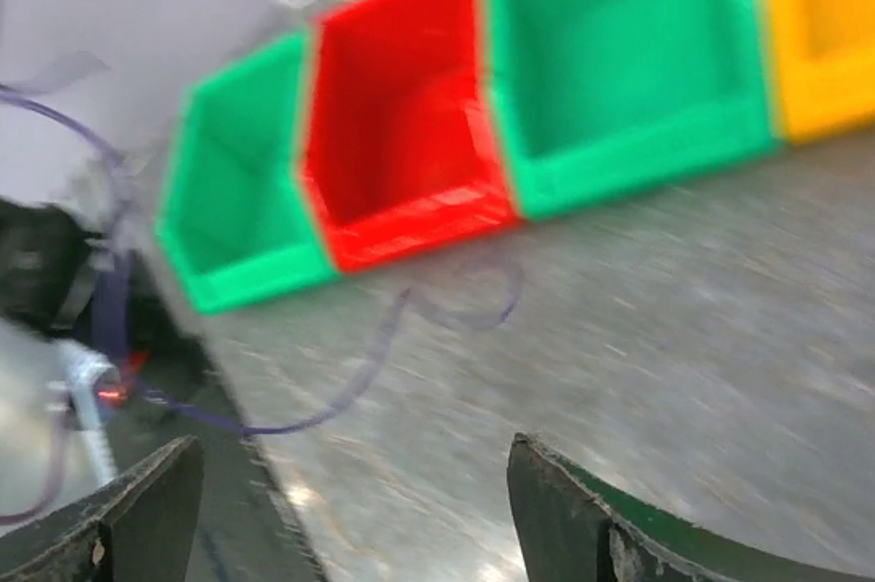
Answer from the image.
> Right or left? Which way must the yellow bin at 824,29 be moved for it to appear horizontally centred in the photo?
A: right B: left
B
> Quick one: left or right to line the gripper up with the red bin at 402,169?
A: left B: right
B
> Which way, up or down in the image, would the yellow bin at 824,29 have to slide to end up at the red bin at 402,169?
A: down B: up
A
